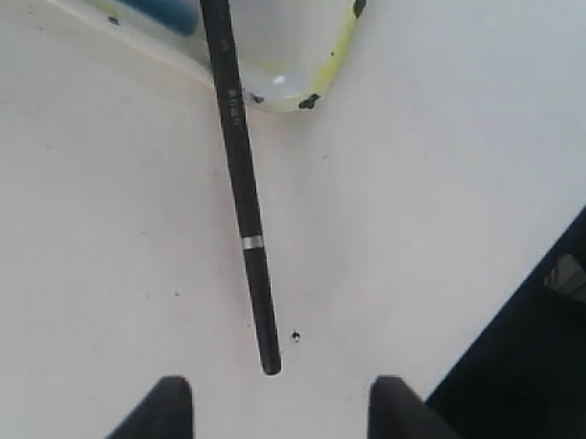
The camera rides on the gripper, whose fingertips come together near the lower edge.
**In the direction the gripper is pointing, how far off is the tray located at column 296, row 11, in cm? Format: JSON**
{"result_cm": 20.8}

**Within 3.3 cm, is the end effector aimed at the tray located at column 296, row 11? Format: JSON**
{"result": false}

